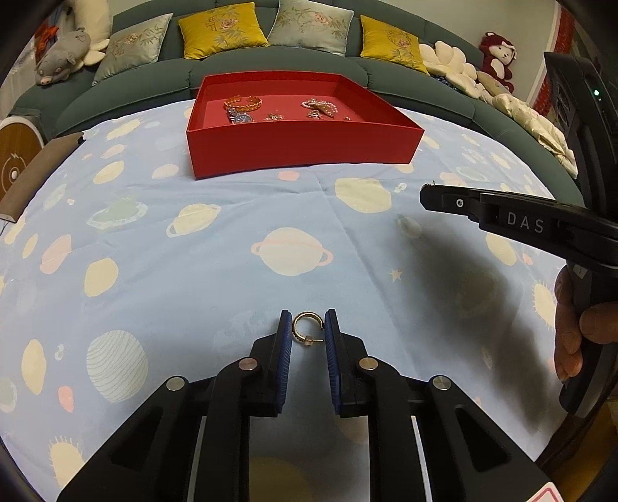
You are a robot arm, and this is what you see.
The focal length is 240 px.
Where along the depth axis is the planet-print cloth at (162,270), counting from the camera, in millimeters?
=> 137 mm.
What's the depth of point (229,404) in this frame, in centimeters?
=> 5.5 cm.
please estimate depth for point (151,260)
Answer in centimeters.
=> 14.0 cm.
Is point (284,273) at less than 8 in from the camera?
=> Yes.
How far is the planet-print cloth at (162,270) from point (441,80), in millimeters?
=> 1595 mm.
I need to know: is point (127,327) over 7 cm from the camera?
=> Yes.
